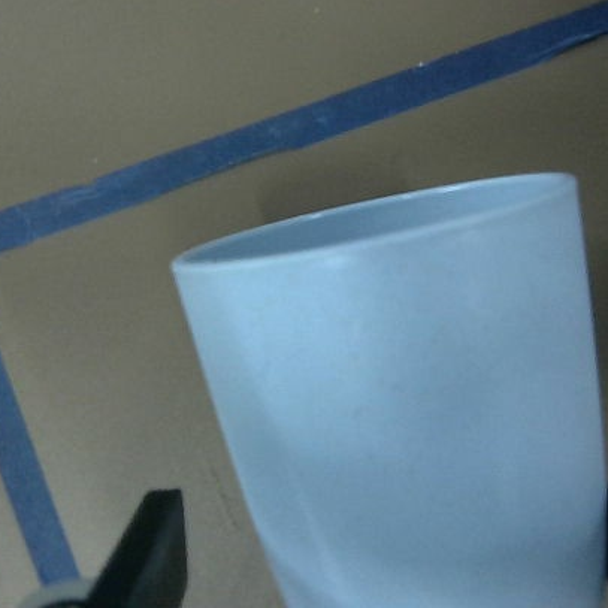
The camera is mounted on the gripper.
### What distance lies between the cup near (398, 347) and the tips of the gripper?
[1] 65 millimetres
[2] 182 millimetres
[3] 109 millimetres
[1] 65 millimetres

